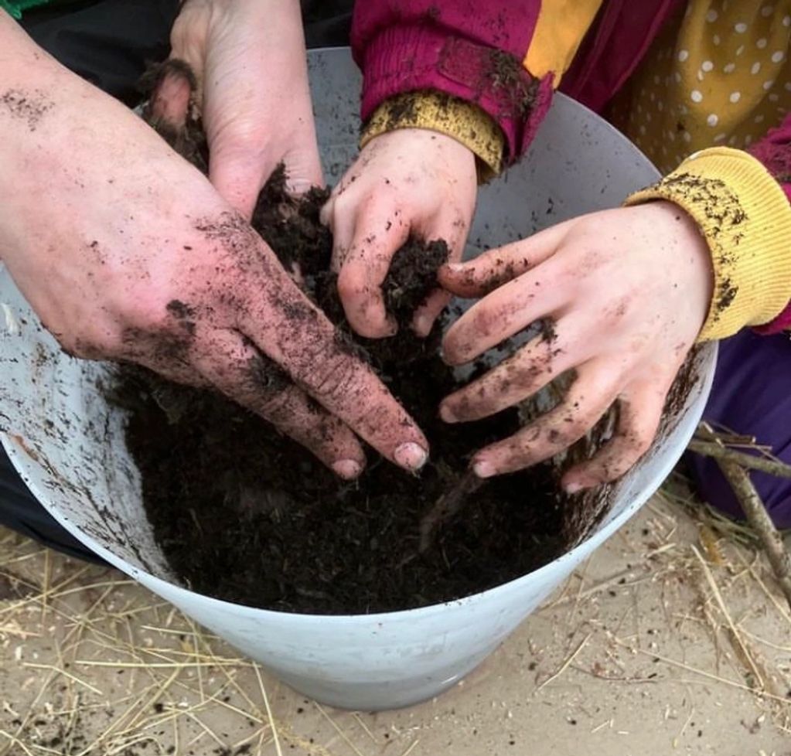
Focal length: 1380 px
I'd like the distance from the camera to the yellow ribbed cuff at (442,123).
63.1 cm

